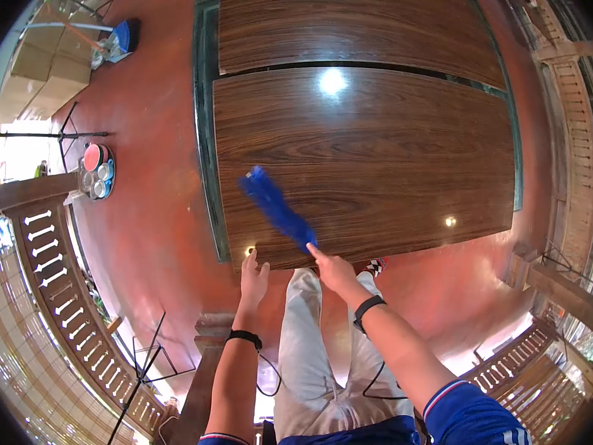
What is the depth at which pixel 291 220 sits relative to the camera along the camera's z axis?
621 millimetres

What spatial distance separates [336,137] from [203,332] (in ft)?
3.56

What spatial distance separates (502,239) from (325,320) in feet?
4.63

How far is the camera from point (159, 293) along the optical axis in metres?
1.12

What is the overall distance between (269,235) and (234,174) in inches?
7.78

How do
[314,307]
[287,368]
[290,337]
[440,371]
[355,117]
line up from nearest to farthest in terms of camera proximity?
[440,371]
[287,368]
[355,117]
[290,337]
[314,307]

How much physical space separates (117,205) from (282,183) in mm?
1057

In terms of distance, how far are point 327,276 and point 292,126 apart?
40.2 cm

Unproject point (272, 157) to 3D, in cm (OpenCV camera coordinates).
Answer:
(-6.4, -17.4, 58.8)

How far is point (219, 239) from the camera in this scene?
1.04m

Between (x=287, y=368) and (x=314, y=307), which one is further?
(x=314, y=307)

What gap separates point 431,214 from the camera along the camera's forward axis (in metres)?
0.64

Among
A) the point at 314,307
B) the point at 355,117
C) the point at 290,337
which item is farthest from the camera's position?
the point at 314,307

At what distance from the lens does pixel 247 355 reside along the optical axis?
14.44 inches

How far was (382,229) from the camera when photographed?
64.3 centimetres

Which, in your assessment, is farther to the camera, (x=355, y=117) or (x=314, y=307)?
(x=314, y=307)

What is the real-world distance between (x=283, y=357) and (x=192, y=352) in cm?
107.6

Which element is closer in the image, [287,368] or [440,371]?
[440,371]

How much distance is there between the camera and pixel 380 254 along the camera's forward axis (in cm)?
68.9

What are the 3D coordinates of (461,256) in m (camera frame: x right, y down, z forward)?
(0.986, 0.209, 1.090)

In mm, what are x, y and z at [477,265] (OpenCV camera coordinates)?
(1195, 287, 1132)

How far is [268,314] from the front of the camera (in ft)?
3.99

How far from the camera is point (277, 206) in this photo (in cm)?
61.3
